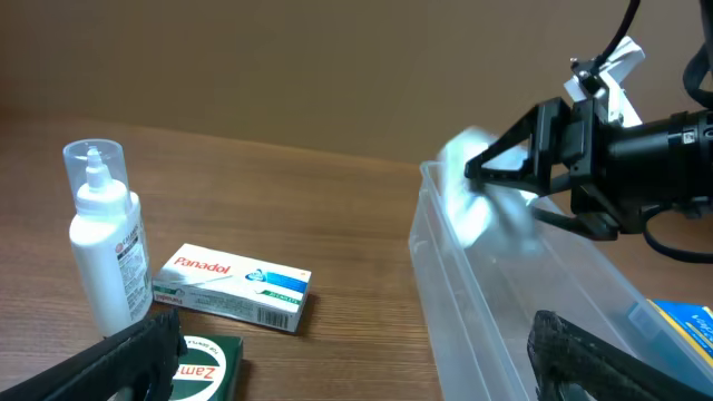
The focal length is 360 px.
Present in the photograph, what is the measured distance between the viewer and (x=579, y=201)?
257 millimetres

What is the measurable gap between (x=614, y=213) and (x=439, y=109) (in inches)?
15.03

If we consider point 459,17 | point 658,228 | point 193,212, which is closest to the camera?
point 193,212

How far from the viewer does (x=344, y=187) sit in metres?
0.519

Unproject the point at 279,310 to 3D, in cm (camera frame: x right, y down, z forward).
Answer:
(-6.1, 8.4, 28.0)

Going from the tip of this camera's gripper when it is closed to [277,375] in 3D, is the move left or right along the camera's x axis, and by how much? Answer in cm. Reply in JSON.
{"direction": "left", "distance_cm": 5.7}

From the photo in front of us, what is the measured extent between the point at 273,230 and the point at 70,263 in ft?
0.600

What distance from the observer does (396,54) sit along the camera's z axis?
1.784 feet

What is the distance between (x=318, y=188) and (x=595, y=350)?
44.6 centimetres

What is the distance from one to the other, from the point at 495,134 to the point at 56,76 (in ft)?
2.261

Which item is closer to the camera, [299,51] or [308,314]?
[308,314]

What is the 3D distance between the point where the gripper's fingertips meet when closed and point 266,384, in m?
0.194

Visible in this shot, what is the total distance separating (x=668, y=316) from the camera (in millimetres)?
350

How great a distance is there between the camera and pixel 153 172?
0.462 m

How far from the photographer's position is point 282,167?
0.539m

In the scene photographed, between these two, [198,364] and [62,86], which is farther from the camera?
[62,86]

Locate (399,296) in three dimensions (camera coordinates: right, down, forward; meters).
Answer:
(0.040, 0.093, 0.351)

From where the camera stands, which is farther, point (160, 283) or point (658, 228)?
point (658, 228)

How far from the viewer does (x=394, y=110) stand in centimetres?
58.9

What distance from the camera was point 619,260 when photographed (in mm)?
486

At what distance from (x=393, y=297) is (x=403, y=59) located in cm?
36.9

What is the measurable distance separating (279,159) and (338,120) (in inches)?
4.58

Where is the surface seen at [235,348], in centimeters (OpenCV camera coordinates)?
(-8.3, 9.9, 24.4)

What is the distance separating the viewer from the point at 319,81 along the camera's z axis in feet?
1.827

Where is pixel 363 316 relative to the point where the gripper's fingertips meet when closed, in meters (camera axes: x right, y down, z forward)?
(0.006, 0.069, 0.226)

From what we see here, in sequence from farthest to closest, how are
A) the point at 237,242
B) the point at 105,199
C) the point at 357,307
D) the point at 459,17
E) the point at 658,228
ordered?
the point at 658,228, the point at 459,17, the point at 237,242, the point at 357,307, the point at 105,199

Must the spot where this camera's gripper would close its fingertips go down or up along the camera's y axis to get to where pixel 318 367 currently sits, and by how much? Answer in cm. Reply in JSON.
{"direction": "down", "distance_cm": 9.1}
